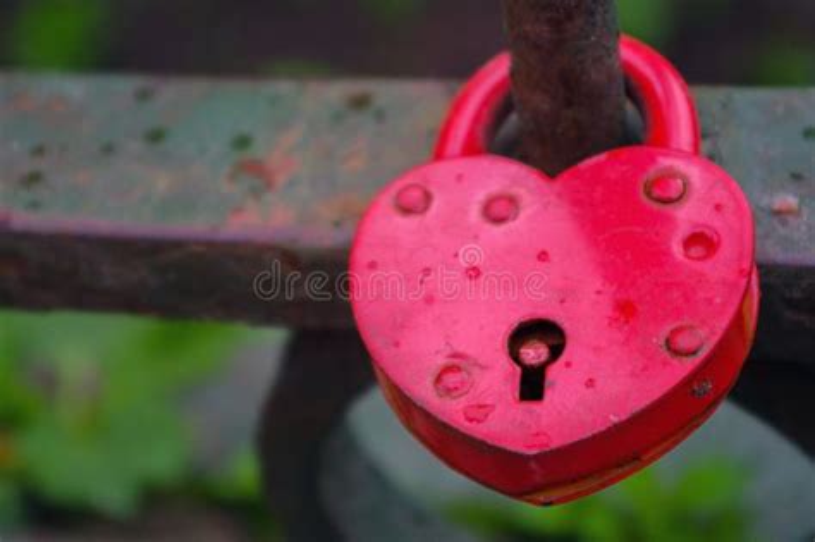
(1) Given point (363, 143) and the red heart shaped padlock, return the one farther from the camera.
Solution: point (363, 143)
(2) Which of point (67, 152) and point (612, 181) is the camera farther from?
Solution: point (67, 152)
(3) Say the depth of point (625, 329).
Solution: roughly 370 millimeters
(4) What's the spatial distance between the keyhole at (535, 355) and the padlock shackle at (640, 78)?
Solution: roughly 71 millimeters
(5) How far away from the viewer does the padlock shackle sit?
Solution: roughly 417 millimeters
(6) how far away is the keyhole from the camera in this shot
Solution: roughly 371 millimeters
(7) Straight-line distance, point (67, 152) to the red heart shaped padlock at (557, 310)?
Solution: roughly 153 millimeters
